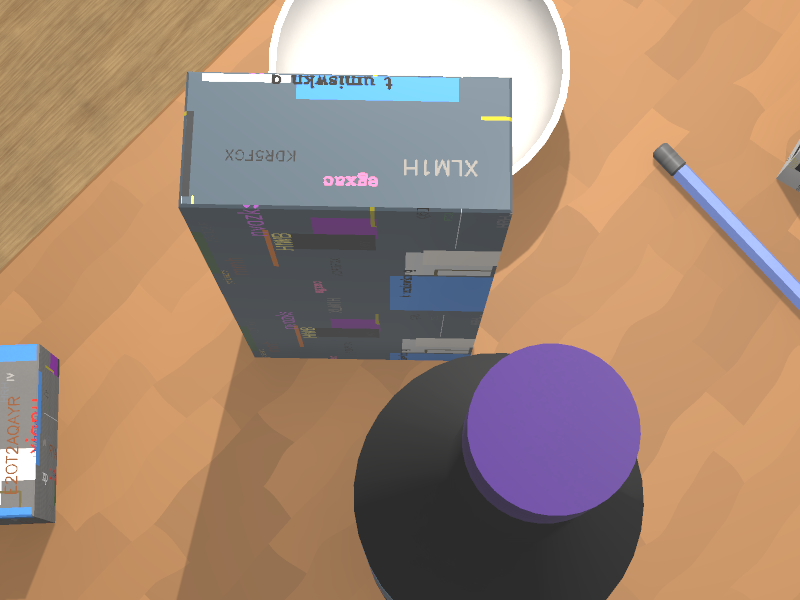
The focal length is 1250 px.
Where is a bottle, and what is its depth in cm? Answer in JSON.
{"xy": [509, 483], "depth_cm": 21.4}
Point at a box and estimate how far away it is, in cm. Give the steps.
Position in the image: (349, 207)
Endpoints: (181, 213), (510, 219)
Span in the image = sqrt((510 - 181)^2 + (219 - 213)^2) = 329 px
Real span ≈ 9.0 cm
Depth = focal length * real span / span in the image = 1250 * 9.0 / 329 = 34.2 cm
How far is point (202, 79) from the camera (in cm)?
34.5
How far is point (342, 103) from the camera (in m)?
0.344
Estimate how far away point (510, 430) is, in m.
0.216
